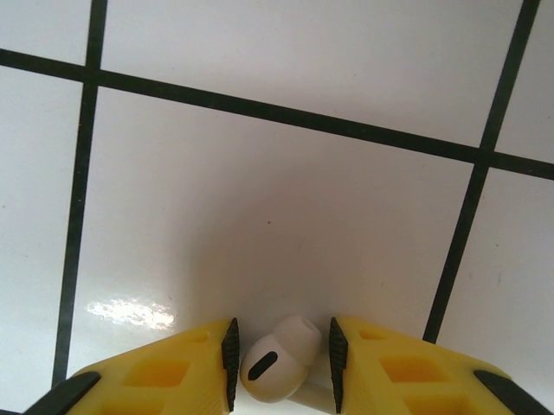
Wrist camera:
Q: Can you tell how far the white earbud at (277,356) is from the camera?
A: 87 mm or so.
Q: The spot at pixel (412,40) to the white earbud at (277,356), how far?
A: They're about 85 mm apart.
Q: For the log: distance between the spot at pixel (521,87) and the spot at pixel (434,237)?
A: They're about 42 mm apart.
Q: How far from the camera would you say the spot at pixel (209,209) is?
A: The spot at pixel (209,209) sits about 89 mm away.
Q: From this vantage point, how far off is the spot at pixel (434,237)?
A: Roughly 89 mm from the viewpoint.
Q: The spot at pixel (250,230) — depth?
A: It's roughly 90 mm from the lens.
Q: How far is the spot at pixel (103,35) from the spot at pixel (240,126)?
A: Looks like 40 mm.
